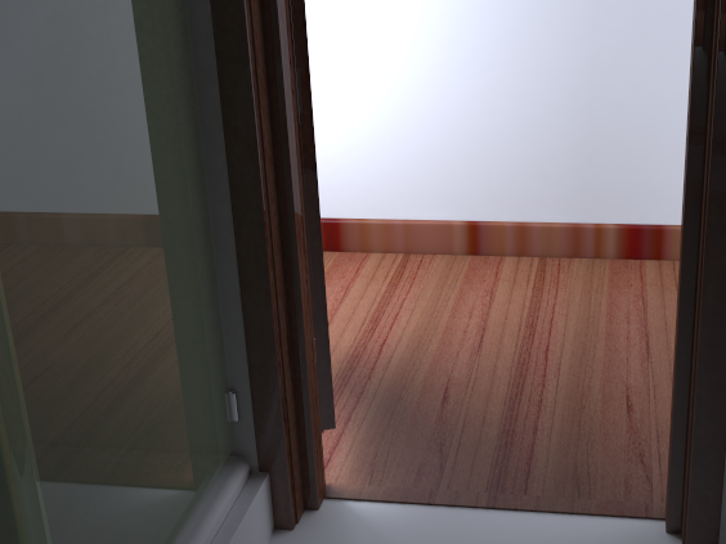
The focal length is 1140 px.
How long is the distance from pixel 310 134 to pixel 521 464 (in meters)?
0.84

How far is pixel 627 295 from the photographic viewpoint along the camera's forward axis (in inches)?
128

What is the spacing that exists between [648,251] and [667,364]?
0.75 meters

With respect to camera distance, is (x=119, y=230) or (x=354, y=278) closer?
(x=119, y=230)

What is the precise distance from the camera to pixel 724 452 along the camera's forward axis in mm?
1978

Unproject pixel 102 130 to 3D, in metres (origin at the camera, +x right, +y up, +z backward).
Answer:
(-0.36, 0.19, -1.60)

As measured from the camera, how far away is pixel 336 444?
253 cm

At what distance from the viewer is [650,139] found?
3388mm

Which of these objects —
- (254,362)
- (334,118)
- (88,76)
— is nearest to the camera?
(88,76)

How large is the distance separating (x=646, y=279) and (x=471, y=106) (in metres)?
0.74

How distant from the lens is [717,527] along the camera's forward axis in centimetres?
203

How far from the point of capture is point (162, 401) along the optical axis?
1.83 m

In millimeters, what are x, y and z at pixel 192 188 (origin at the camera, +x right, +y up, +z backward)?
(-285, 140, -1937)

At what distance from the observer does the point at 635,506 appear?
223 centimetres

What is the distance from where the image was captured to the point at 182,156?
189cm

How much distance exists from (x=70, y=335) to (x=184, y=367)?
42 centimetres

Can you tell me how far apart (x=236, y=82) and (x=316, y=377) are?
0.63 meters

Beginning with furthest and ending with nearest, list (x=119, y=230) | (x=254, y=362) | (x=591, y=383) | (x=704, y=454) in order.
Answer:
1. (x=591, y=383)
2. (x=254, y=362)
3. (x=704, y=454)
4. (x=119, y=230)

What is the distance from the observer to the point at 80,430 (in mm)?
1555

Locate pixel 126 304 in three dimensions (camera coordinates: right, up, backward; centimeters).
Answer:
(-35, -5, -169)

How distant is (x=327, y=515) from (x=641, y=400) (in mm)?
831

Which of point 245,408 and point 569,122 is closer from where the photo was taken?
point 245,408

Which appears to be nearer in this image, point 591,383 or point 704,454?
point 704,454
